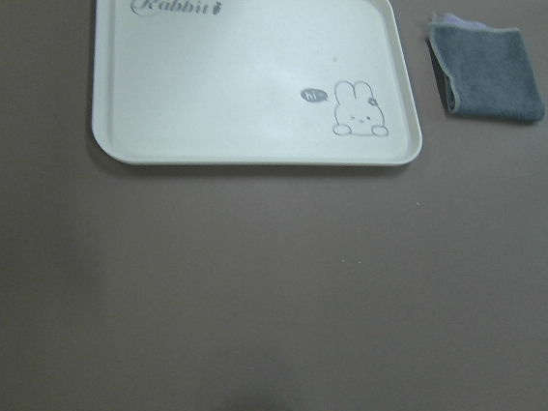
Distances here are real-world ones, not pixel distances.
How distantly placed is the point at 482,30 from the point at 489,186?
0.19 metres

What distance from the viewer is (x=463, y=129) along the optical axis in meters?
0.48

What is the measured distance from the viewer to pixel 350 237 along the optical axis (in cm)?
40.2

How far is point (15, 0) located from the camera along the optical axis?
1.281 feet

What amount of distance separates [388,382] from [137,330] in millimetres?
203

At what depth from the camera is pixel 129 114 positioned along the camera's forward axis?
38.2cm

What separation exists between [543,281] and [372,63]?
276 millimetres

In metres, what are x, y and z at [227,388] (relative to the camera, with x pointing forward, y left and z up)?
(0.333, 0.034, -0.135)

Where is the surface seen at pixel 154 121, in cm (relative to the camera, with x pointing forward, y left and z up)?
(38.6, 10.4, 7.3)

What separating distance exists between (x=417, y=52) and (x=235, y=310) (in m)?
0.35

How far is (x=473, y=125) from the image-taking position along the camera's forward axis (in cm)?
48.6

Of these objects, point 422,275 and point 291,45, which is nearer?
point 422,275

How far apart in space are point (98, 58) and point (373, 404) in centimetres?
37.0

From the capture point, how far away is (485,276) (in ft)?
1.40

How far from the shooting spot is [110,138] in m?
0.37

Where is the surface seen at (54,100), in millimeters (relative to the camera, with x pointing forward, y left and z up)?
(370, 183, 88)

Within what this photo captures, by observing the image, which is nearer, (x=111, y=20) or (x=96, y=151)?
(x=96, y=151)

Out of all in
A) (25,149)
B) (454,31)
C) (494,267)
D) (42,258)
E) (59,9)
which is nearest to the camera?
(42,258)

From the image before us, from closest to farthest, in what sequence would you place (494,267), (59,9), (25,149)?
(25,149)
(59,9)
(494,267)

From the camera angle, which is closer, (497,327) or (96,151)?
(96,151)

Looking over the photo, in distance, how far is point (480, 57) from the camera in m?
0.51

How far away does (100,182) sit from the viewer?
35.8 centimetres

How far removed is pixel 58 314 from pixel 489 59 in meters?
0.50
